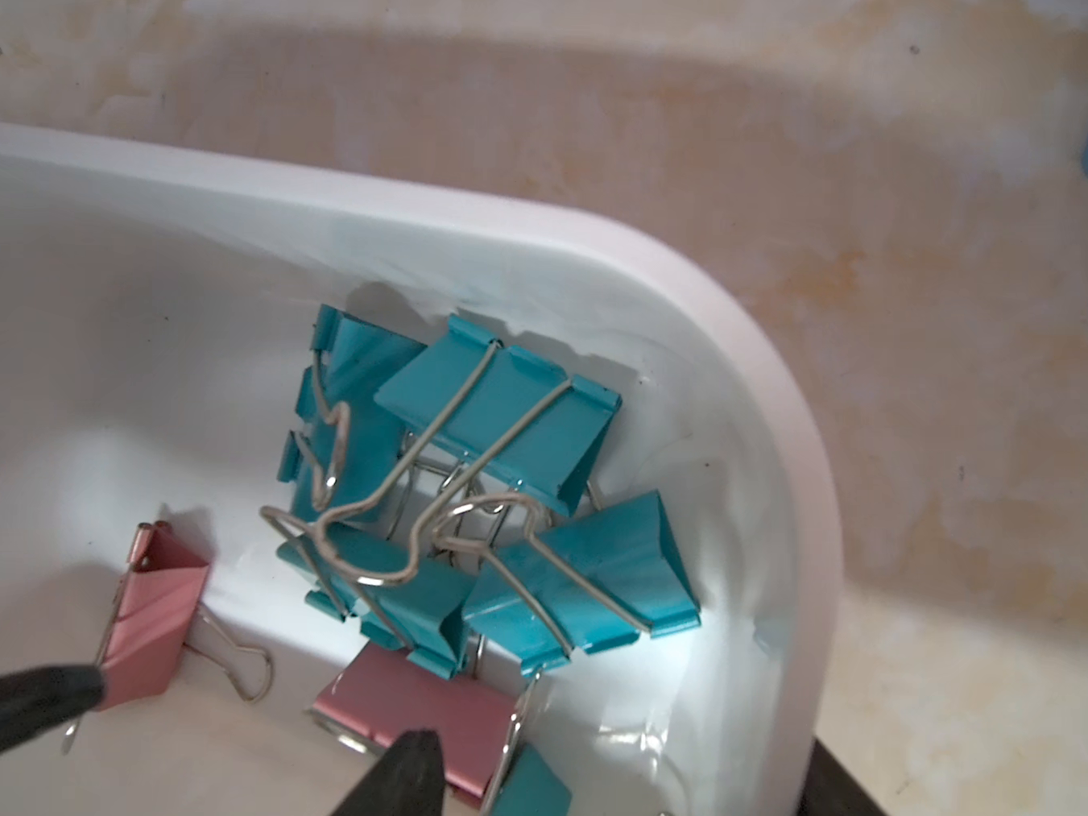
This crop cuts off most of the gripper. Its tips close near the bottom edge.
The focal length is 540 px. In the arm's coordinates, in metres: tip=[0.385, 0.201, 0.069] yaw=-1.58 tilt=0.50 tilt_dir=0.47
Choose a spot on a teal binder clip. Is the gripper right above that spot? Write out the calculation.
Teal binder clip: at (593, 582)
Where the gripper would land: (642, 653)
Gap right in the picture: about -0.010 m
Gap up in the picture: about 0.022 m
Picture right, in the arm's axes = (cos(yaw), sin(yaw)) = (cos(-1.58), sin(-1.58)) = (-0.009, -1.000)
Picture up, in the arm's axes = (-sin(yaw), cos(yaw)) = (1.000, -0.009)
Move = gap right * picture right + gap up * picture up = -0.010 * (-0.009, -1.000) + 0.022 * (1.000, -0.009) = (0.022, 0.010) m
Goal = tip + move = (0.385, 0.201) + (0.022, 0.010) = (0.407, 0.211) m
Distance to move = sqrt(0.022^2 + 0.010^2) = 0.024 m
Lined up (within 0.02 m)? 0.024 >= 0.02, so no
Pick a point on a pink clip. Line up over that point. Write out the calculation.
Pink clip: at (383, 700)
Where the gripper would land: (642, 653)
Gap right in the picture: about -0.072 m
Gap up in the picture: about -0.014 m
Picture right, in the arm's axes = (cos(yaw), sin(yaw)) = (cos(-1.58), sin(-1.58)) = (-0.009, -1.000)
Picture up, in the arm's axes = (-sin(yaw), cos(yaw)) = (1.000, -0.009)
Move = gap right * picture right + gap up * picture up = -0.072 * (-0.009, -1.000) + (-0.014) * (1.000, -0.009) = (-0.013, 0.072) m
Goal = tip + move = (0.385, 0.201) + (-0.013, 0.072) = (0.372, 0.273) m
Distance to move = sqrt((-0.013)^2 + 0.072^2) = 0.073 m
Lined up to begin with (within 0.02 m)? 0.073 >= 0.02, so no
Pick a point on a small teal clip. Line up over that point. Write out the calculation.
Small teal clip: at (544, 461)
Where the gripper would land: (642, 653)
Gap right in the picture: about -0.023 m
Gap up in the picture: about 0.051 m
Picture right, in the arm's axes = (cos(yaw), sin(yaw)) = (cos(-1.58), sin(-1.58)) = (-0.009, -1.000)
Picture up, in the arm's axes = (-sin(yaw), cos(yaw)) = (1.000, -0.009)
Move = gap right * picture right + gap up * picture up = -0.023 * (-0.009, -1.000) + 0.051 * (1.000, -0.009) = (0.051, 0.023) m
Goal = tip + move = (0.385, 0.201) + (0.051, 0.023) = (0.436, 0.224) m
Distance to move = sqrt(0.051^2 + 0.023^2) = 0.056 m
Lined up to begin with (within 0.02 m)? 0.056 >= 0.02, so no
